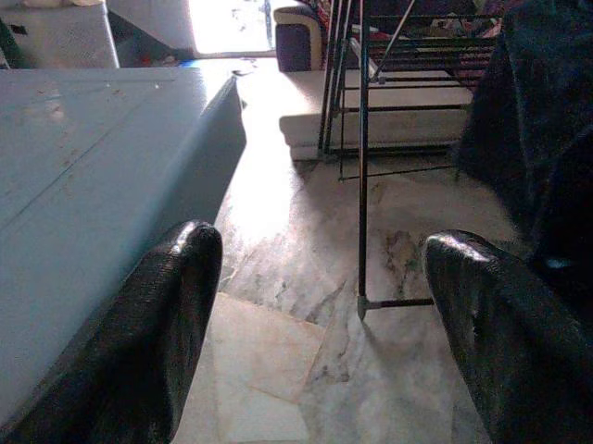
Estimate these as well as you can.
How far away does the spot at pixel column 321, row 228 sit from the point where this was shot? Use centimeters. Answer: 117.8 centimeters.
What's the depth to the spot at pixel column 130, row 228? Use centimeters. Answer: 11.6 centimeters.
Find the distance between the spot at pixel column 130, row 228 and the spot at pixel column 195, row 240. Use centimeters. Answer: 3.9 centimeters.
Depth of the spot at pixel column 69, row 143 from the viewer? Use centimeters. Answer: 17.0 centimeters.
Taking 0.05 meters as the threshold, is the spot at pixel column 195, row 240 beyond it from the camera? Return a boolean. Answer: True
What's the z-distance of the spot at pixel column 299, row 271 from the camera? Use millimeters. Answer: 1031 millimeters.
